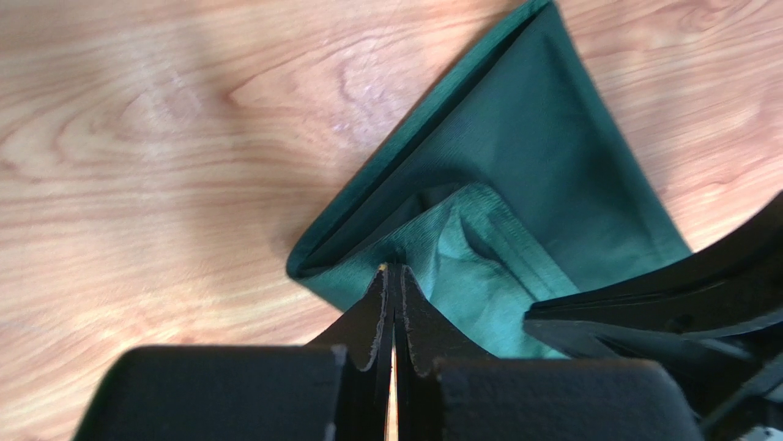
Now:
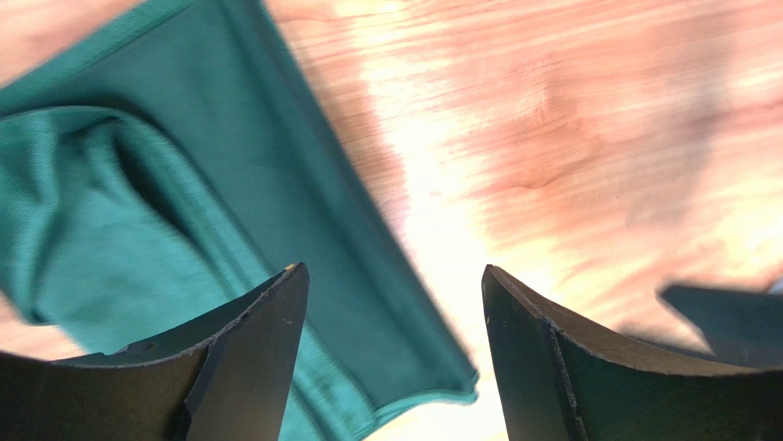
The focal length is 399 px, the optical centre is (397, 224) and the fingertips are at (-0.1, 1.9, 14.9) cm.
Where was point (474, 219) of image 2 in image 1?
[678, 211]
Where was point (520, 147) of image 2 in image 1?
[727, 151]
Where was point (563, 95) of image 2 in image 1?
[768, 109]
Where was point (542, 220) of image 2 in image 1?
[718, 209]
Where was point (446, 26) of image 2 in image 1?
[718, 54]
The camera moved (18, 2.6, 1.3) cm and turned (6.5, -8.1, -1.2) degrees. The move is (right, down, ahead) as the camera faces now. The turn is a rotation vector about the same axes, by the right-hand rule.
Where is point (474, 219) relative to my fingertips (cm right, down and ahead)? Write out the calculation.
In image 1: (678, 211)
Lens distortion: small
Corrected for the turn = (678, 211) rotated by (-6.5, 8.1, 1.2) degrees = (774, 265)
Disparity in x = 774 - 474 = 300 px
Pixels from centre = 774 - 397 = 377 px
Depth = (focal length * move right - pixels from centre * move ahead) / disparity = (399 * 18 - 377 * 1.3) / 300 = (7182 - 490.1) / 300 = 6691.9 / 300 = 22.3 cm
Right of the camera = (x - centre x) * depth / focal length = (474 - 397) * 22.3 / 399 = 4.3 cm
Down from the camera = (y - centre y) * depth / focal length = (219 - 224) * 22.3 / 399 = -0.3 cm
Offset = (right, down, depth) - fingertips = (4.3, -0.3, 22.3) - (-0.1, 1.9, 14.9) = (4.4, -2.2, 7.4) cm
Between the fingers? no
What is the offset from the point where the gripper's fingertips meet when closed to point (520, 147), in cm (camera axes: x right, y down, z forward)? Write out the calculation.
In image 1: (727, 151)
Lens distortion: small
Corrected for the turn = (727, 151) rotated by (-6.5, 8.1, 1.2) degrees = (830, 198)
Disparity in x = 830 - 520 = 310 px
Pixels from centre = 830 - 397 = 433 px
Depth = (focal length * move right - pixels from centre * move ahead) / disparity = (399 * 18 - 433 * 1.3) / 310 = (7182 - 562.9) / 310 = 6619.1 / 310 = 21.4 cm
Right of the camera = (x - centre x) * depth / focal length = (520 - 397) * 21.4 / 399 = 6.6 cm
Down from the camera = (y - centre y) * depth / focal length = (147 - 224) * 21.4 / 399 = -4.1 cm
Offset = (right, down, depth) - fingertips = (6.6, -4.1, 21.4) - (-0.1, 1.9, 14.9) = (6.7, -6.0, 6.5) cm
Between the fingers? no
